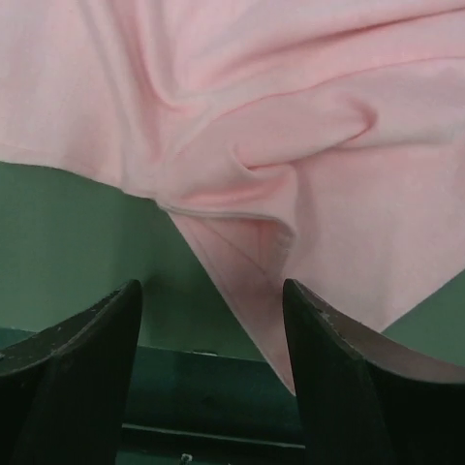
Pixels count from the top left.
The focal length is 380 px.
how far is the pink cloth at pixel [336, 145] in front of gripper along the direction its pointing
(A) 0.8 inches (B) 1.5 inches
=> B
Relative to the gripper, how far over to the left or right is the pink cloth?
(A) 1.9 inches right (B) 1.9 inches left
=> A
